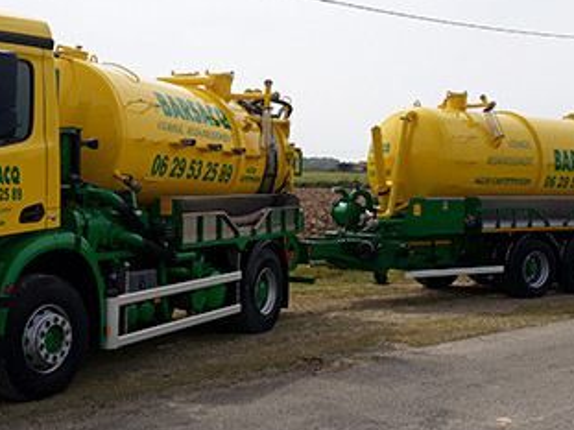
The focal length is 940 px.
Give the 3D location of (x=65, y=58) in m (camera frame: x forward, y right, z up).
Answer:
(9.23, -2.19, 1.55)

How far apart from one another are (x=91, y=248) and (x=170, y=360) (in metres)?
2.03

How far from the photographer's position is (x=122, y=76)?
9.76 m

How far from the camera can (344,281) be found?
58.5 ft

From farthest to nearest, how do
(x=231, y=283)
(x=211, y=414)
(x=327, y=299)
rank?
(x=327, y=299) > (x=231, y=283) > (x=211, y=414)

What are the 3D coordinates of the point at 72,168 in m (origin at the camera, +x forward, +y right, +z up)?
(8.70, -2.00, 0.43)

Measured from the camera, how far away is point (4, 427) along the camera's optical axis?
6994mm

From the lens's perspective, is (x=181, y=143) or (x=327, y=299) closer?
(x=181, y=143)

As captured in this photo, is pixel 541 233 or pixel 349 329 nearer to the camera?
pixel 349 329

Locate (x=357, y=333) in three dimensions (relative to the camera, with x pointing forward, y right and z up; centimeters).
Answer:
(1194, 88, -149)

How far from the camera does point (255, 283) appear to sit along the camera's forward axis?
12.0m

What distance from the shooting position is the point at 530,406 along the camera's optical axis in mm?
8097

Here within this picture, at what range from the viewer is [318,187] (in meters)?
53.5

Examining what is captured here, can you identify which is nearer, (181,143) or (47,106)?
(47,106)

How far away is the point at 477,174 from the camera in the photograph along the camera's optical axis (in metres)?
16.1

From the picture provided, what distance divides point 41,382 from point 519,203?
10950 millimetres

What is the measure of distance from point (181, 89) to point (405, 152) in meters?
5.33

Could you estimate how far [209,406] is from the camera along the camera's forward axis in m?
7.84

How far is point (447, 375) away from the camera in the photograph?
30.8 feet

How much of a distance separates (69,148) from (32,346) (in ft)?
6.49

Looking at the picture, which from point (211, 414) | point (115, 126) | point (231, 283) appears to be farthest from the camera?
point (231, 283)

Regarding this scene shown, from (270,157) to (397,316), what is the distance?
3.06 meters

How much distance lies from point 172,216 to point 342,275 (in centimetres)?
877
